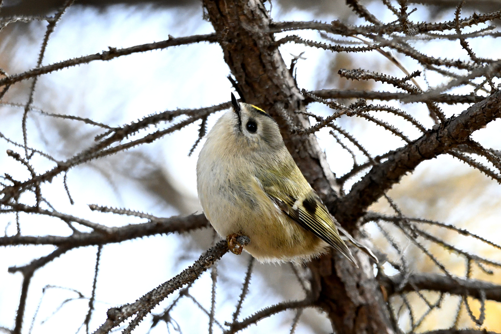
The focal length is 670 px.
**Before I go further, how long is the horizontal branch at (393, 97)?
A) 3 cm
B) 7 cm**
B

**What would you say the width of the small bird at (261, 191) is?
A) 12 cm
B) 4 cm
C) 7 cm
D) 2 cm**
B

